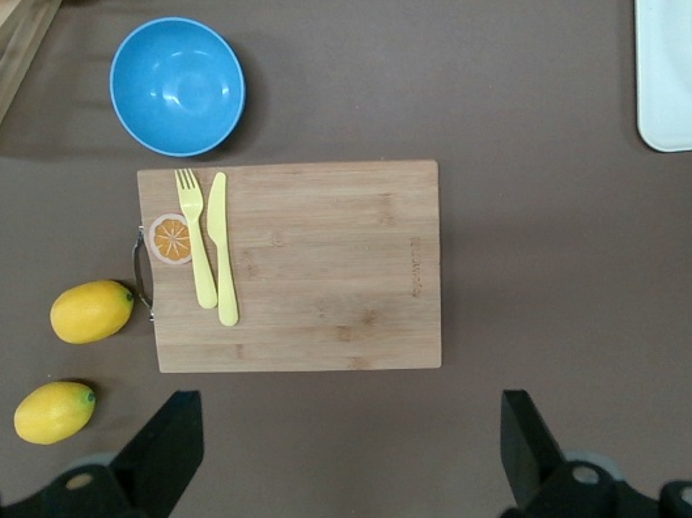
The lateral offset of the yellow knife from the gripper fingertips is 6.9 inches left.
Judging by the wrist camera, the tool tip reaches alignment with the yellow knife by moving up.
The remaining forward travel before the fingers are even with the yellow knife is 15.5 inches.
